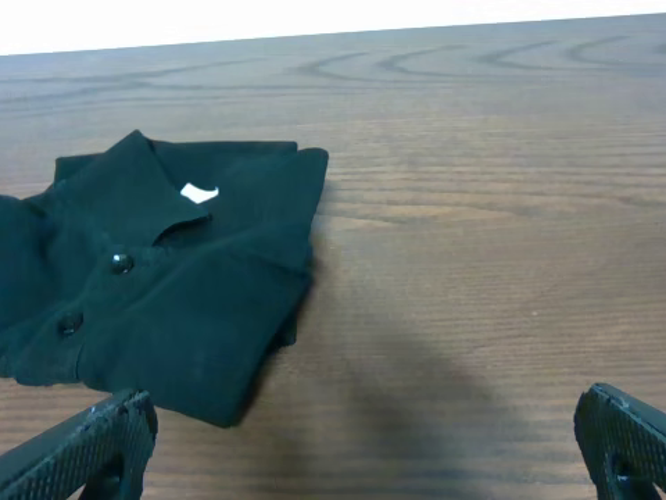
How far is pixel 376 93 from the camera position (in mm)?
447

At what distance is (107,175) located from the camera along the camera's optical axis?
0.313m

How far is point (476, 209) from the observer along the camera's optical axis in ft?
1.054

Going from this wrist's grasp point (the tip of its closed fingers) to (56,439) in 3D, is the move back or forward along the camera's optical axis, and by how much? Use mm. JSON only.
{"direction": "back", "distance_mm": 23}

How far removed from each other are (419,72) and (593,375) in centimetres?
35.7

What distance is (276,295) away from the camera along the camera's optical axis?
0.235 metres

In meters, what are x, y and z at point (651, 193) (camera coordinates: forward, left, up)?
(0.318, -0.238, 0.042)

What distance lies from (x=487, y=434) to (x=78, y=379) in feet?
0.644

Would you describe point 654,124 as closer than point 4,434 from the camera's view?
No

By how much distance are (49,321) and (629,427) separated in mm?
238

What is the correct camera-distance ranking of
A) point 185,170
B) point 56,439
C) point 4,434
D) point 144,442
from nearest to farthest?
1. point 56,439
2. point 144,442
3. point 4,434
4. point 185,170

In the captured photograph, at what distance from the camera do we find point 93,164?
323mm

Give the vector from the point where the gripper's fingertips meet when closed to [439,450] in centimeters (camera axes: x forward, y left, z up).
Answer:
(11.4, -4.4, -6.1)

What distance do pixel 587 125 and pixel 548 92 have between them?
64mm

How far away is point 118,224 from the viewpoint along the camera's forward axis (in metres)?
0.267

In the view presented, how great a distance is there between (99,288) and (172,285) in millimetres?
38

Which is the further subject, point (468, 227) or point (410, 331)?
point (468, 227)

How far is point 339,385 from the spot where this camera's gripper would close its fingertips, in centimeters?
14.7

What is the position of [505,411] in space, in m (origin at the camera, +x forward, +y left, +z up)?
(0.218, -0.086, -0.081)

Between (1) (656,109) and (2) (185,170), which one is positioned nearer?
(2) (185,170)

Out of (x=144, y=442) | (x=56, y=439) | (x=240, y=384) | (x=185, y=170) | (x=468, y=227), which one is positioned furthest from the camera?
(x=185, y=170)

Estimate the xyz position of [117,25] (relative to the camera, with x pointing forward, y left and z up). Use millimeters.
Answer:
(573, 265, 277)

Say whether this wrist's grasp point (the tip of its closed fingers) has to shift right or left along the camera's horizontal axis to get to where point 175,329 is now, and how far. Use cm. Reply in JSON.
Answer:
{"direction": "left", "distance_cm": 8.0}

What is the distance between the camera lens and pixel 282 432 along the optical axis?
223 millimetres

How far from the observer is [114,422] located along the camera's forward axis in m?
0.084

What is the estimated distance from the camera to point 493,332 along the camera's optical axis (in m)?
0.250

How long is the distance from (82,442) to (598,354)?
245 mm
